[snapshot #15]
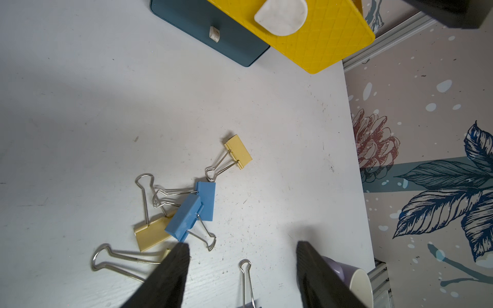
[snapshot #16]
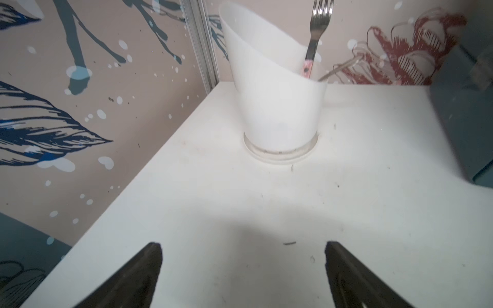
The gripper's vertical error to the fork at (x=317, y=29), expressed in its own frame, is 0.12 metres up.
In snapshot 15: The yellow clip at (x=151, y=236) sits 0.16 metres from the gripper's fingertips.
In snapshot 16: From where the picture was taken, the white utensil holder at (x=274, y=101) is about 0.18 metres away.
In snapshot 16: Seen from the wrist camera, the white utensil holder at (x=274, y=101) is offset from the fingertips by 0.03 metres right.
